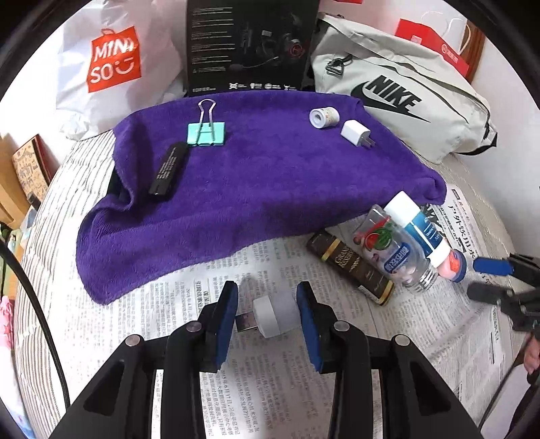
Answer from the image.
From the lens, the point at (x=381, y=187) is about 154 millimetres away.
The range from the camera to the point at (x=266, y=404) is 95 millimetres.
The point at (x=232, y=267) is at a depth of 145 millimetres.
Between the point at (x=239, y=336) and the point at (x=274, y=185), the one closer to the camera is the point at (x=239, y=336).
The point at (x=151, y=273) has a depth from the camera of 129 millimetres.
The camera's distance to the point at (x=291, y=338) comes out to 122 millimetres.
The distance of the point at (x=239, y=336) from the point at (x=291, y=338) is about 33 millimetres.
